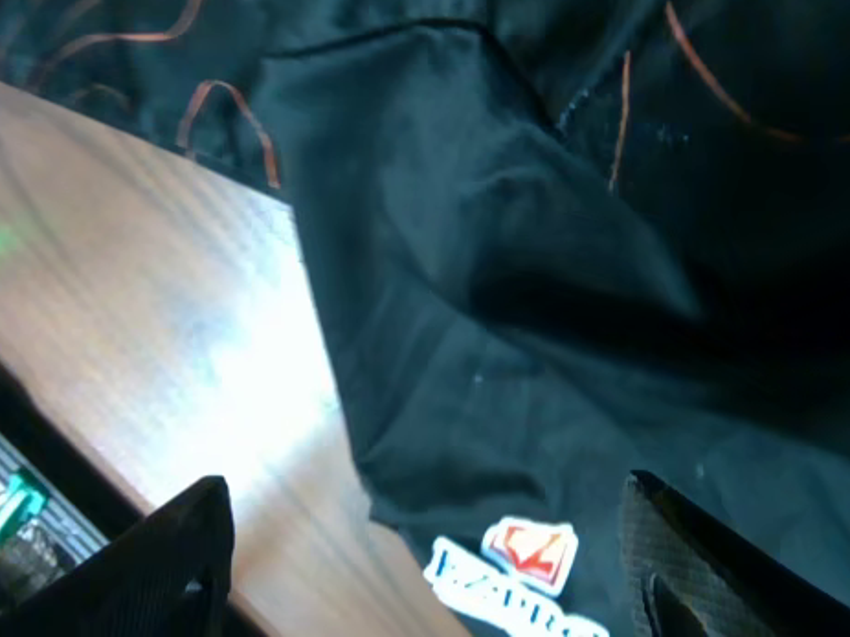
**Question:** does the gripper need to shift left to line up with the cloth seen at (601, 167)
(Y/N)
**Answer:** N.

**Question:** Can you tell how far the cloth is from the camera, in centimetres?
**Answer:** Around 13 centimeters.

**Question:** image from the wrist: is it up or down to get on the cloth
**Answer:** Up.

